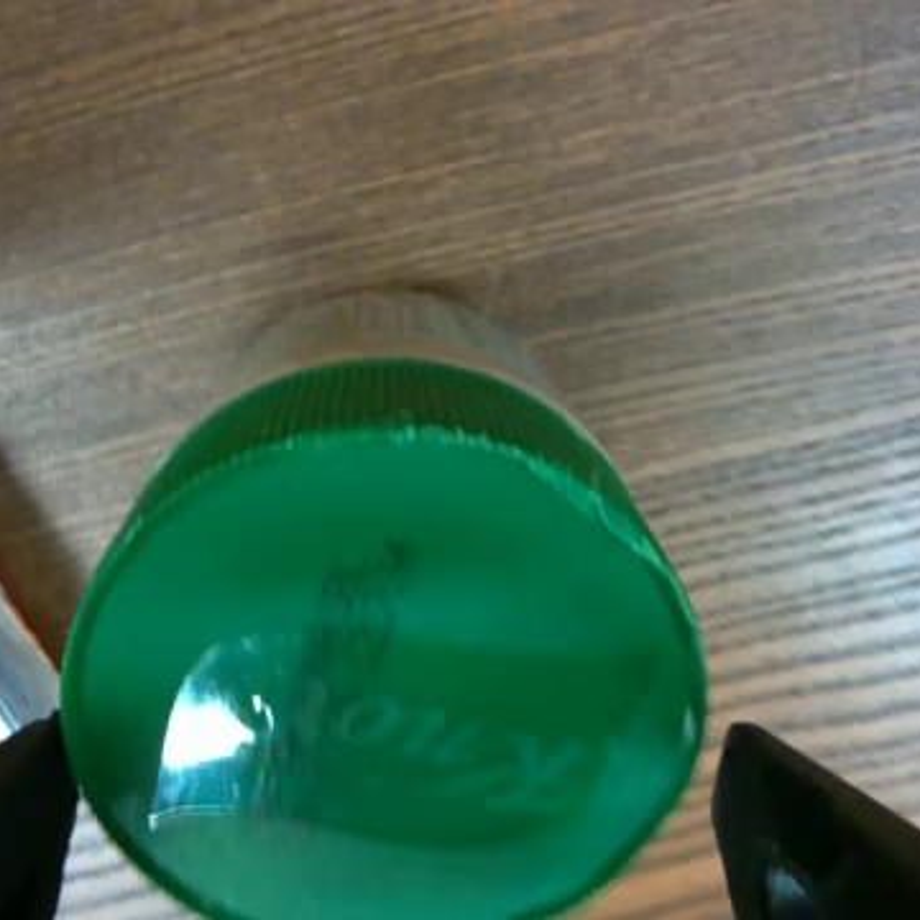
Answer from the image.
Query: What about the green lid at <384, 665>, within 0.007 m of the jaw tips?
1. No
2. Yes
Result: 1. No
